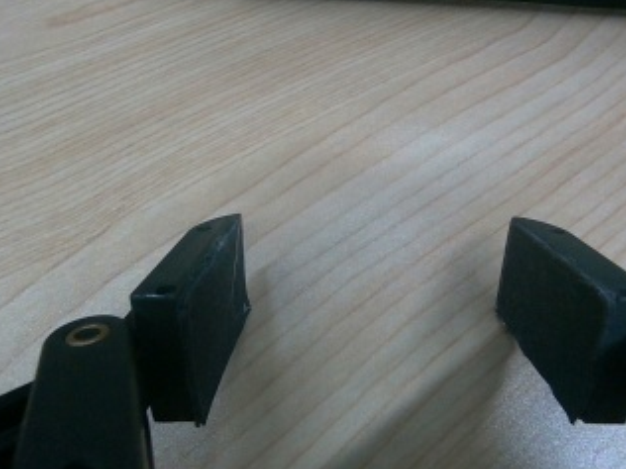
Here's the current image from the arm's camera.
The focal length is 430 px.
<question>Depth to the surface at (153,169), please. Use m.</question>
<answer>About 0.126 metres</answer>
<question>Need the camera-distance difference: the surface at (306,173) minus the surface at (407,408). Use m.</question>
<answer>About 0.030 metres</answer>
<question>Where along the depth axis is the surface at (535,252), counting from the camera, in m?</question>
<answer>About 0.074 metres</answer>
<question>Depth order question: does the surface at (605,101) come after the surface at (474,248) going away from the camera? True or false?</question>
<answer>True</answer>
<question>Judging from the image, how far is the surface at (306,173) from the surface at (605,101), in m?</question>
<answer>About 0.099 metres</answer>
<question>Estimate the camera's range to the surface at (147,125). Use m.</question>
<answer>About 0.134 metres</answer>
